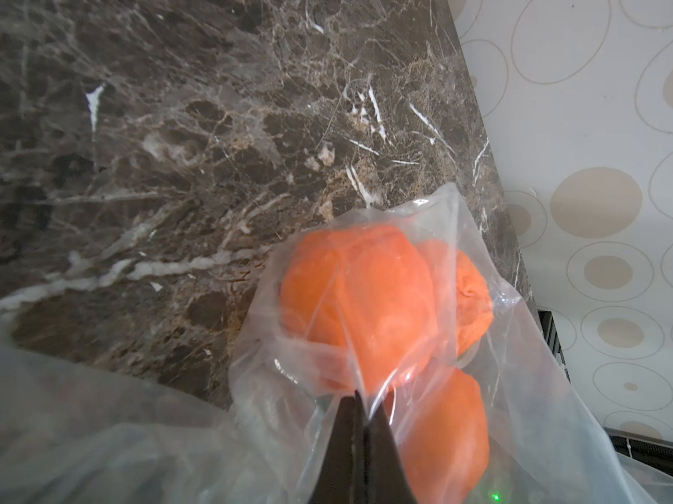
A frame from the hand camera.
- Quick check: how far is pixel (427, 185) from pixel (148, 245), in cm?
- About 22.1 centimeters, straight-line.
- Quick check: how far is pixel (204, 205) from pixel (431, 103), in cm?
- About 25.0 centimeters, straight-line.
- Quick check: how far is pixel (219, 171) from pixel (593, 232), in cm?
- About 52.7 centimeters, straight-line.
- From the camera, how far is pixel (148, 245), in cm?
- It's 11.8 centimeters away.
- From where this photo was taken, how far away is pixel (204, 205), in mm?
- 133 millimeters from the camera.
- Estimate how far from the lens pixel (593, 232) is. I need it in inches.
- That's 16.0 inches.
